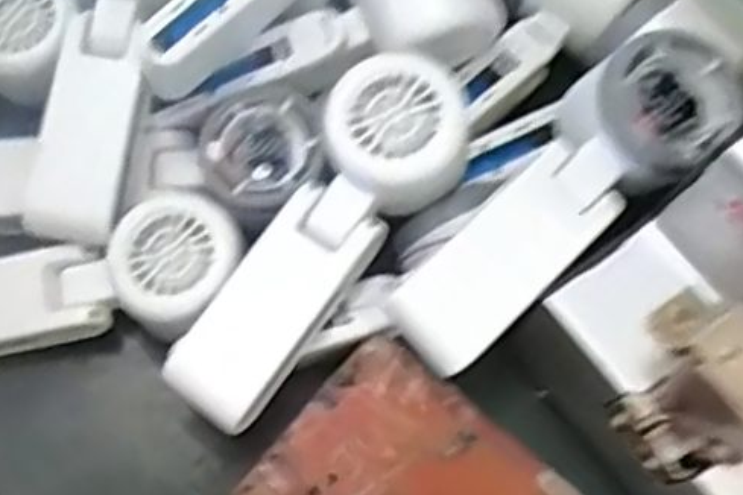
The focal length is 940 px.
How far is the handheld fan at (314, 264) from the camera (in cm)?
38.7
